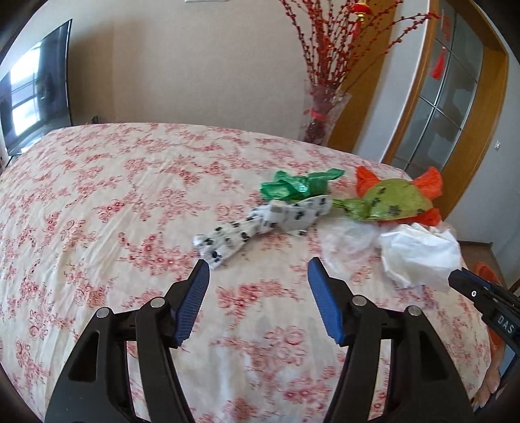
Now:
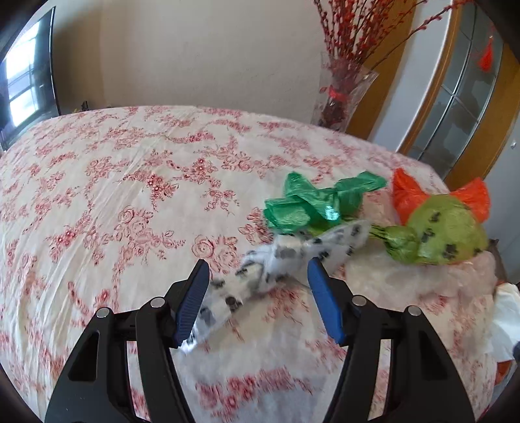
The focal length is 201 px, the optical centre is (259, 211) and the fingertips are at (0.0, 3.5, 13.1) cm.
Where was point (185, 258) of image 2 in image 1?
[210, 216]
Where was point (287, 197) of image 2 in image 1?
[275, 181]
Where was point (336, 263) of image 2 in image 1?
[309, 220]
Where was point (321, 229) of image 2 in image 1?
[299, 199]
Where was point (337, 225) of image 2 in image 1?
[309, 197]
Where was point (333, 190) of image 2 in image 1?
[305, 177]
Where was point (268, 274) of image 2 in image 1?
[265, 221]
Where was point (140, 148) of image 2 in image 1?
[169, 153]
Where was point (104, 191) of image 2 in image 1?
[145, 179]
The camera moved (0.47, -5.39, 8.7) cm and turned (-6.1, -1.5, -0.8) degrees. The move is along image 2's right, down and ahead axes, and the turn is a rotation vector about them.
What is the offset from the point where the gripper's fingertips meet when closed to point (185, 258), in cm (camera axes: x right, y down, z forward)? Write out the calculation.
Match in image 1: (210, 216)
Lens distortion: small
Without the rotation = (210, 216) rotated by (6.1, 1.5, 0.8) degrees = (215, 194)
Parallax in y = 194 - 258 = -64 px
Pixels from centre = 194 - 211 = -17 px
Depth = (focal length × move down - pixels from centre × move ahead) / parallax = (201 × (-5.39) - (-17) × 8.7) / (-64) = (-1083.39 - (-147.9)) / (-64) = -935.49 / (-64) = 14.6 cm
Right of the camera ≈ -5.8 cm
Down from the camera ≈ 3.7 cm
Offset = (right, down, depth) - fingertips = (-5.8, 3.7, 14.6) - (0.0, 3.5, 13.1) = (-5.8, 0.2, 1.5) cm
If I closed now, would that point be between the fingertips? no
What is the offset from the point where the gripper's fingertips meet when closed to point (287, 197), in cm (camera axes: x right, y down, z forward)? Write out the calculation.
Match in image 1: (275, 181)
Lens distortion: small
Without the rotation = (275, 181) rotated by (6.1, 1.5, 0.8) degrees = (281, 159)
Parallax in y = 159 - 197 = -38 px
Pixels from centre = 159 - 211 = -52 px
Depth = (focal length × move down - pixels from centre × move ahead) / parallax = (201 × (-5.39) - (-52) × 8.7) / (-38) = (-1083.39 - (-452.4)) / (-38) = -630.99 / (-38) = 16.6 cm
Right of the camera = (x - centre x) × depth / focal length = (287 - 259) × 16.6 / 201 = 2.3 cm
Down from the camera = (y - centre y) × depth / focal length = (197 - 211) × 16.6 / 201 = -1.2 cm
Offset = (right, down, depth) - fingertips = (2.3, -1.2, 16.6) - (0.0, 3.5, 13.1) = (2.3, -4.7, 3.5) cm
If I closed now, would that point be between the fingertips? no
